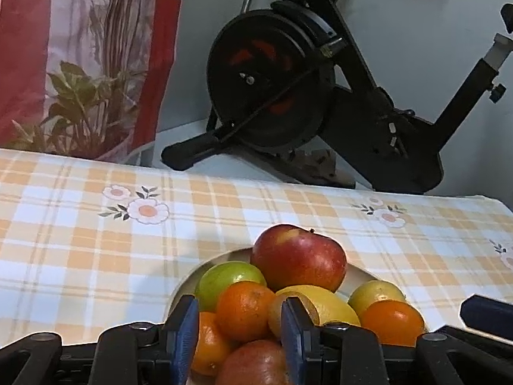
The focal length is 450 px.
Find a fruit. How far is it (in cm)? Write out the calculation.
Position in the image: (287, 253)
Endpoints: (250, 257), (346, 258)
Size in the image = √((346 - 250)² + (258 - 257)²) = 96 px
Real size ≈ 6.8 cm
Depth = focal length × real size / size in the image = 450 × 6.8 / 96 = 31.9 cm
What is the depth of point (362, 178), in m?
1.447
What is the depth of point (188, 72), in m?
1.558
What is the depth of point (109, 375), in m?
0.080
